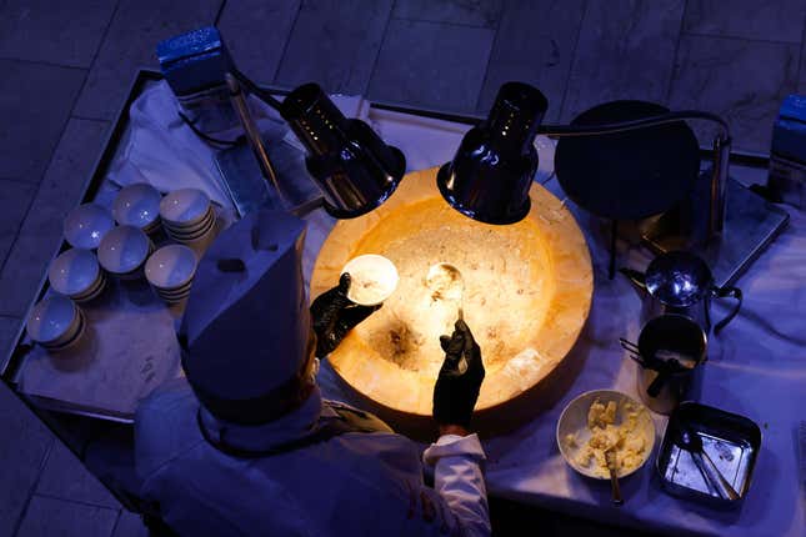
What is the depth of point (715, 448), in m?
1.724
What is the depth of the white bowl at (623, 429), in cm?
178.7
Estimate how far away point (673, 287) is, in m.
1.759
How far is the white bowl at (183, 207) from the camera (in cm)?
213.3
